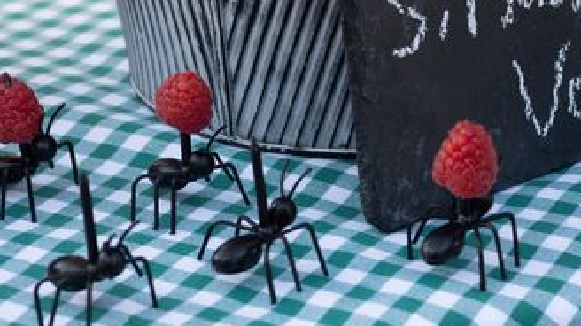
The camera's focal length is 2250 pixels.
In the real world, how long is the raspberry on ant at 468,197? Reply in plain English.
The longest visible dimension of the raspberry on ant at 468,197 is 5.1 centimetres.
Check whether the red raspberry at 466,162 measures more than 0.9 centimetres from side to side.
yep
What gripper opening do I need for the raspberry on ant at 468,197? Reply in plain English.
A grasp on the raspberry on ant at 468,197 requires a jaw opening of about 3.2 centimetres.
